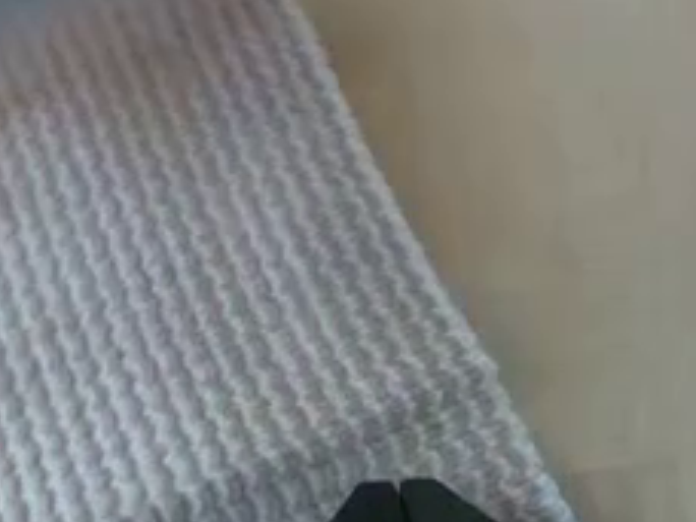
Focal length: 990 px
Could you estimate how far the point at 35,297 is from the camera? I need it in cm. Digits only.
Answer:
12.1
I need to know if the point at 407,410 is closer than 4.6 centimetres to the camera.
Answer:
no
Looking at this photo, what's the depth of the point at 599,154? I need it in cm. Digits only.
Answer:
12.8
the depth at the point at 102,117? I need it in cm. Digits only.
Answer:
13.0
How far off is the point at 319,282 from whoever took this picture? I need it in cm. Digits only.
Answer:
11.9
Need depth of the point at 19,126 from the camera. I need it in cm. Digits only.
Answer:
13.0
What is the Euclidean distance between the point at 407,410 and the point at 196,294? I need it in cm. Digits only.
Answer:
2.9
